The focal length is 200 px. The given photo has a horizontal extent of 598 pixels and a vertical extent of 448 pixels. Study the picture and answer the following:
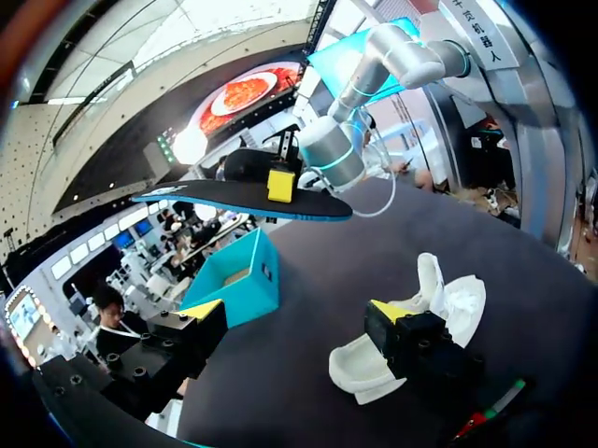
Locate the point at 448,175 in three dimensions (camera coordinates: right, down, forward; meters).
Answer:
(1.604, -0.558, 1.585)

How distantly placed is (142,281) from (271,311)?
6231mm

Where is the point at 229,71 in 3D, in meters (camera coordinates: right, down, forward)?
(-2.066, -4.790, 4.335)

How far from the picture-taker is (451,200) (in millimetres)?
495

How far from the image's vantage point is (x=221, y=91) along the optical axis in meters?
4.97

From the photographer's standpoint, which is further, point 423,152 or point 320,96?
point 320,96

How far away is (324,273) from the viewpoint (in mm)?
565

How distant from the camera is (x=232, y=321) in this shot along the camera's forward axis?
0.53 metres

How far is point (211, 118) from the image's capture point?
5.43 meters

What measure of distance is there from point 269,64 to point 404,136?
521.6 cm

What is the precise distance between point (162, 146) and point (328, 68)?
6625 mm

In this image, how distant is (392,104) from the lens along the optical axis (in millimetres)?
2897

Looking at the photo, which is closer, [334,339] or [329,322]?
[334,339]

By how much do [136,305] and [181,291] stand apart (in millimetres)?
1859

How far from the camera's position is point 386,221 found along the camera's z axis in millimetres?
620

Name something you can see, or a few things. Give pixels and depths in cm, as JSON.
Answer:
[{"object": "insole", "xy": [234, 195], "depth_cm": 17.6}, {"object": "shoe", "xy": [357, 369], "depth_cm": 20.1}]

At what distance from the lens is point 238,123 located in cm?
609.3

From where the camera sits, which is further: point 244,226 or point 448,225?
point 244,226
